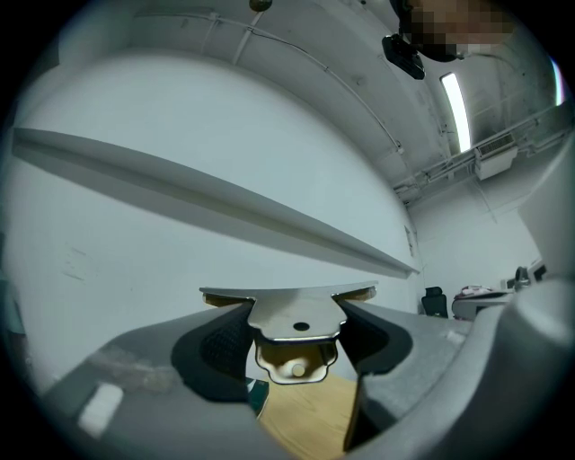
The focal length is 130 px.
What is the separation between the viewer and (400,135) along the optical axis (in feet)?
4.897

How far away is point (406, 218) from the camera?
220.0 centimetres

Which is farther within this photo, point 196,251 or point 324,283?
point 324,283

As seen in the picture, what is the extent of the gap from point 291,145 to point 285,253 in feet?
2.172

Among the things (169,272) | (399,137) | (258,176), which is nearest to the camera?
(169,272)

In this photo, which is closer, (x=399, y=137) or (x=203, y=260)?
(x=203, y=260)

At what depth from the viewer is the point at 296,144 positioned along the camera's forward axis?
0.815 metres

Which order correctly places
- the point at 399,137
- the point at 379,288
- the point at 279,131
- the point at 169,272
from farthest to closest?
1. the point at 399,137
2. the point at 379,288
3. the point at 279,131
4. the point at 169,272

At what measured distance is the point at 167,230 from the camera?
43.3 cm

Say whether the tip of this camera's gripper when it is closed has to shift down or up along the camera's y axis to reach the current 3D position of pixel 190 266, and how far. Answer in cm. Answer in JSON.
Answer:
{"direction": "down", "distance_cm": 7.9}

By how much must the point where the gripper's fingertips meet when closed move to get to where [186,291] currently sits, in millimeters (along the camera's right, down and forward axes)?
(-397, 170, 305)

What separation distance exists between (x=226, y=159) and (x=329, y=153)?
88.9 cm

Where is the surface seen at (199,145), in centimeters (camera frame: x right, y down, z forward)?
(-37.4, -35.5, 44.2)

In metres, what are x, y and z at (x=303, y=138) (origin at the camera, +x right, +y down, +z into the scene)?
(0.097, -0.692, 0.888)

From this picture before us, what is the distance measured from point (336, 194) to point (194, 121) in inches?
35.63

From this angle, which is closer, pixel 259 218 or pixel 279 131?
pixel 259 218

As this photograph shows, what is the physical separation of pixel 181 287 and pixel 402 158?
289.0cm

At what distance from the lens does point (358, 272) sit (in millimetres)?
1021

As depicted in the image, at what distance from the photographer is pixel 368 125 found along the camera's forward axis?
1.370 metres

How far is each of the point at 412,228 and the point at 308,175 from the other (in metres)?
2.967

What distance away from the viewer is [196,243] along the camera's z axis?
487mm

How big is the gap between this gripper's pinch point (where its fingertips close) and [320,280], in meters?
0.727

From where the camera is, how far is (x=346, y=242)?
2.995ft

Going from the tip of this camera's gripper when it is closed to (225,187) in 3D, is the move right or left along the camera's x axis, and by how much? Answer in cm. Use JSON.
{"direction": "left", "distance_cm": 26.4}

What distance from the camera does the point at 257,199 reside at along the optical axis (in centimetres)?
55.7

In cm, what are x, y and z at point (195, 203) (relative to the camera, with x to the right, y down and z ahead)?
(-41.8, -12.7, 52.4)

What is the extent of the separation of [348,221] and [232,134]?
82.8 centimetres
